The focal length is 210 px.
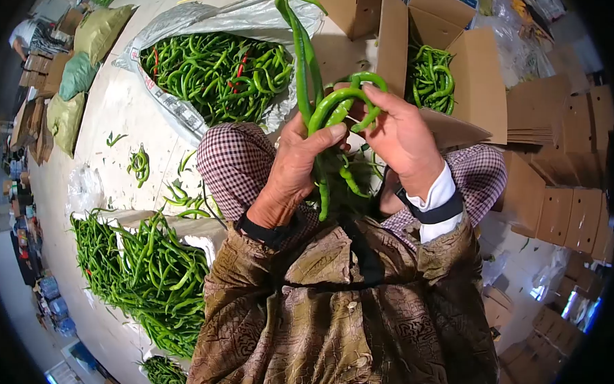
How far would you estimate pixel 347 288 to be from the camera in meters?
0.323

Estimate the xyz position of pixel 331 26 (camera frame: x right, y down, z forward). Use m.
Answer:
(0.110, -0.689, 0.684)

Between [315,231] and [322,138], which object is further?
[315,231]

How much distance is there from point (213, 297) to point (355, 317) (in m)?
0.207

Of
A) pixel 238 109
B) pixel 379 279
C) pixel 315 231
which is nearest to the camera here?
pixel 379 279

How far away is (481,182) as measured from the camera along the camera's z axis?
0.286 m

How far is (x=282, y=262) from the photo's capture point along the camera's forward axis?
1.330ft

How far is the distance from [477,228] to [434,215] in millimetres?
617

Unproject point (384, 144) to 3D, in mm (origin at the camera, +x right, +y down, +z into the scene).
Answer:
(97, -58, 249)

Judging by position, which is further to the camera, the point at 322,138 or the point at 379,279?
the point at 379,279

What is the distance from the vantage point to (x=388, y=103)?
20.0cm

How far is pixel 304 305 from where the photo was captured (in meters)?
0.265

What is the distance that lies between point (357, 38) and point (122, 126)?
1268 mm

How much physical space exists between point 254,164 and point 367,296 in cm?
25.3

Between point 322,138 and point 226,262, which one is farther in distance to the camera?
point 226,262

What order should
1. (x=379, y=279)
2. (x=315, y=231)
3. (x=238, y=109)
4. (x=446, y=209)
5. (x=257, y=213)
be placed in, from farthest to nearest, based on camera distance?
(x=238, y=109)
(x=315, y=231)
(x=379, y=279)
(x=257, y=213)
(x=446, y=209)

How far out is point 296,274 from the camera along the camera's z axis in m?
0.357

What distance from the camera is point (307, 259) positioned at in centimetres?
37.0

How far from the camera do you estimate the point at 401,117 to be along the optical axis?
19.9 cm

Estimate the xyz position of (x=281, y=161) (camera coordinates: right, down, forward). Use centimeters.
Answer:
(-3.0, -3.7, 25.2)

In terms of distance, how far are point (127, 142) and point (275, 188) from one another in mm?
1084

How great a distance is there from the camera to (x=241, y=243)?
290mm

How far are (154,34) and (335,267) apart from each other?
92.2 cm
